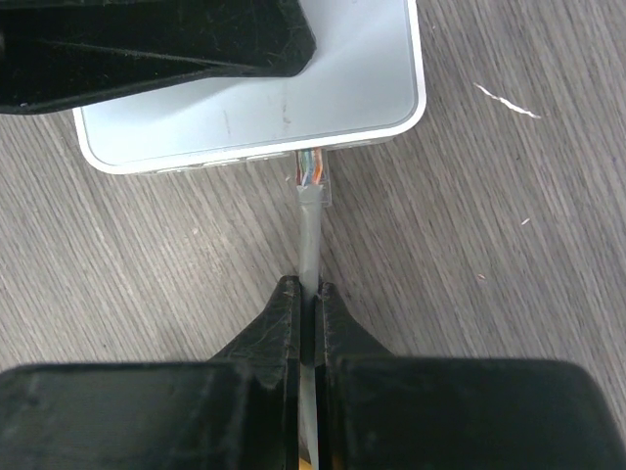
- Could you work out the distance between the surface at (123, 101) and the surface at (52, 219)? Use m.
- The distance separating the surface at (123, 101) and the surface at (52, 219) is roughly 0.058 m.
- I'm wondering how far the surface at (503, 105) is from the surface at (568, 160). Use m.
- The surface at (503, 105) lies at a distance from the surface at (568, 160) of about 0.030 m.
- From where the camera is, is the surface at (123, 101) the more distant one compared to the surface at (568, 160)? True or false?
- False.
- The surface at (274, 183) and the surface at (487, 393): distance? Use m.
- Between the surface at (274, 183) and the surface at (487, 393), the distance is 0.123 m.
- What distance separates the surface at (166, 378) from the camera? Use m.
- The distance between the lens and the surface at (166, 378) is 0.034 m.
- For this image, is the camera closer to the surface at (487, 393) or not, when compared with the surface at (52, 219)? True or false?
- True.
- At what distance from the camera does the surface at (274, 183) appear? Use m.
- The surface at (274, 183) lies at roughly 0.148 m from the camera.
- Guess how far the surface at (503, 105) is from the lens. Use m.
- The surface at (503, 105) is at a depth of 0.145 m.
